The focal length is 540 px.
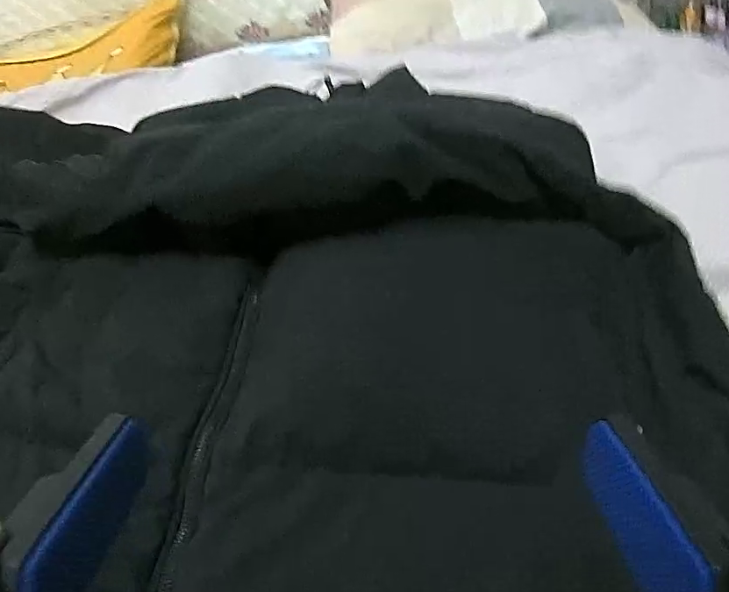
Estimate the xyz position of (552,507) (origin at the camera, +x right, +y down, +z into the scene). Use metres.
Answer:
(0.072, 0.082, 0.188)

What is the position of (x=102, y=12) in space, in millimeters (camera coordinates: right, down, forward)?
(-636, -674, 1057)

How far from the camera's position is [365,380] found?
0.239m

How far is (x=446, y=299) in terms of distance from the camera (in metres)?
0.277

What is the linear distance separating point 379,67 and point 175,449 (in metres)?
0.675

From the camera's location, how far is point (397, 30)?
85.4cm

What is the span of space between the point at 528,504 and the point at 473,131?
21.9cm

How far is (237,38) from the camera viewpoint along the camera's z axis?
111.6cm

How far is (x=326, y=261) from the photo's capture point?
309 mm

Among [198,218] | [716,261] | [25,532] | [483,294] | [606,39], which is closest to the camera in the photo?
[25,532]

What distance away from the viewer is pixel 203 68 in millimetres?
790

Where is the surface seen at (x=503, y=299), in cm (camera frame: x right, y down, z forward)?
(7.3, 0.2, 27.7)

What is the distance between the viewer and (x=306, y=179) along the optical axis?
0.309m

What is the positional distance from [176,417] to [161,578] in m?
0.082

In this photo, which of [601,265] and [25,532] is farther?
[601,265]

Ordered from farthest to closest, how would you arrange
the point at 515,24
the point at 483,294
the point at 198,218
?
the point at 515,24
the point at 198,218
the point at 483,294

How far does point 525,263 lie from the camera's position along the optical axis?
0.968ft

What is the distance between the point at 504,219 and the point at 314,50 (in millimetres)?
770

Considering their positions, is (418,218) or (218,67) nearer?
(418,218)

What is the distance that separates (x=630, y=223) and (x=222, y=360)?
0.245 meters

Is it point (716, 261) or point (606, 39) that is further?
point (606, 39)

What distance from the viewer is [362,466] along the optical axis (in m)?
0.207

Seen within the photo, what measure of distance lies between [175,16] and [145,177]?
93.7cm
